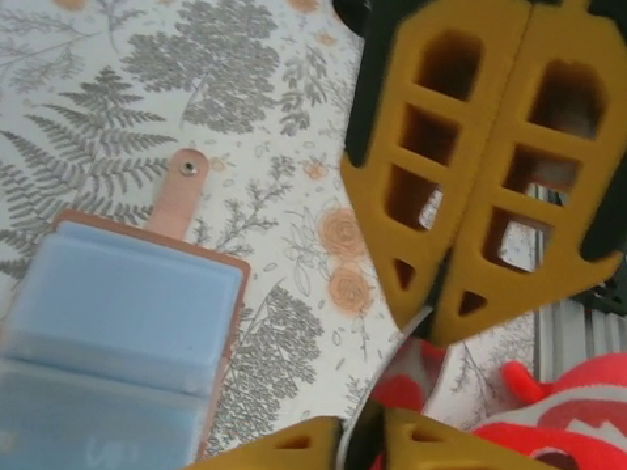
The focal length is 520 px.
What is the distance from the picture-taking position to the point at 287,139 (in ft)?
1.201

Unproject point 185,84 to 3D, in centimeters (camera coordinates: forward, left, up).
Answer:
(36.3, 8.8, 10.3)

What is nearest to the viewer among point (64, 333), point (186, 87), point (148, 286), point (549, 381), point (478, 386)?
point (64, 333)

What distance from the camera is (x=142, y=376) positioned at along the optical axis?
246 millimetres

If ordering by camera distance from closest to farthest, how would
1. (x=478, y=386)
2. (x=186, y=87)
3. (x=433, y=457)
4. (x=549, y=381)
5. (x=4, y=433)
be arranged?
(x=433, y=457), (x=4, y=433), (x=478, y=386), (x=549, y=381), (x=186, y=87)

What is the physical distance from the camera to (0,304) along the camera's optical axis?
0.827ft

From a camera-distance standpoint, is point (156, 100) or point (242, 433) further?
point (156, 100)

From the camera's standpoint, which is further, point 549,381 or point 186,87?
point 186,87

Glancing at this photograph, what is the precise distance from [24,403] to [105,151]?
0.150m

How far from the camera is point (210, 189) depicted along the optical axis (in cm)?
32.4

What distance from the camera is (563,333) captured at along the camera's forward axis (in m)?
0.357

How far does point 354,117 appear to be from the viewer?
0.308 ft

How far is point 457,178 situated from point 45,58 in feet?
1.088

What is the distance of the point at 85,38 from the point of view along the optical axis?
0.355 metres

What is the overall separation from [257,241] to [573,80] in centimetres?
25.1

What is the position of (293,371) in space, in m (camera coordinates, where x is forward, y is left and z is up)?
(0.279, 0.010, -0.074)

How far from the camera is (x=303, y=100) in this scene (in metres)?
0.392

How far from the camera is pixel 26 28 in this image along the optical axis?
1.128ft

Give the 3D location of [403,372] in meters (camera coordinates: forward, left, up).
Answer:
(0.091, -0.016, -0.025)

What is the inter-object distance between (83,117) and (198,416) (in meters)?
0.194

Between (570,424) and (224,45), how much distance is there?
34.1cm

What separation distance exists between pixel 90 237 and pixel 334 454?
0.750ft

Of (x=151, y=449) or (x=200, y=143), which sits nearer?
(x=151, y=449)
